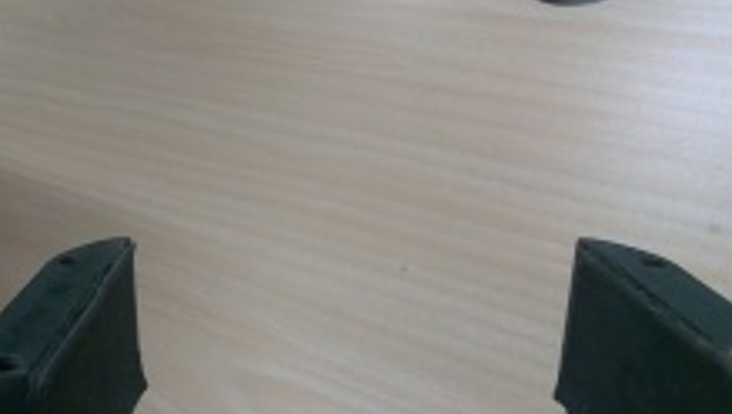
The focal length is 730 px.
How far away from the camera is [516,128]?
30.6 centimetres

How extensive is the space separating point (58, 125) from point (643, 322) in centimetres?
35.2

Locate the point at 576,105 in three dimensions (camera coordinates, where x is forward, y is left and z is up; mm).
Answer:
(309, -85, 41)

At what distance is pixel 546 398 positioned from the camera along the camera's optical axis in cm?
22.0

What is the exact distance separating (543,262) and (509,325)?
0.03 metres

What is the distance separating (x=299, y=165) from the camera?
31.5 centimetres

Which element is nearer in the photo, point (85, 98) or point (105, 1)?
point (85, 98)

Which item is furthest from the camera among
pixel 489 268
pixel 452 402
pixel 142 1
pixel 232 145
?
pixel 142 1

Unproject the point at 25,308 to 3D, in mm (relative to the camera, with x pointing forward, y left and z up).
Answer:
(76, 38, -11)

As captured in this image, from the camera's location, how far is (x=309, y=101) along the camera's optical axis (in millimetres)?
345

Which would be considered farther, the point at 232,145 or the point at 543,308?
the point at 232,145

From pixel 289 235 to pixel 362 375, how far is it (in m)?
0.07

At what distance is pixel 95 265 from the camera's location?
87 mm

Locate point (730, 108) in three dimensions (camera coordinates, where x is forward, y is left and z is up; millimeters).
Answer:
(293, -137, 37)

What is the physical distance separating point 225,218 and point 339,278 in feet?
0.21

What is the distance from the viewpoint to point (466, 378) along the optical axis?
229 mm

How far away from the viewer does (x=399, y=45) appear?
1.198 feet

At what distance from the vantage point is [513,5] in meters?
0.37

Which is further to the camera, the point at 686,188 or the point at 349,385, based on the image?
the point at 686,188

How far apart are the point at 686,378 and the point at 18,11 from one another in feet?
1.67

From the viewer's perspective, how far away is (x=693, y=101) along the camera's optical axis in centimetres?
29.9

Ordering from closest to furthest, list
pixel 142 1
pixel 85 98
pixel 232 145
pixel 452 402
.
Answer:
pixel 452 402 < pixel 232 145 < pixel 85 98 < pixel 142 1

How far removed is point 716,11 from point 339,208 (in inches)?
7.45
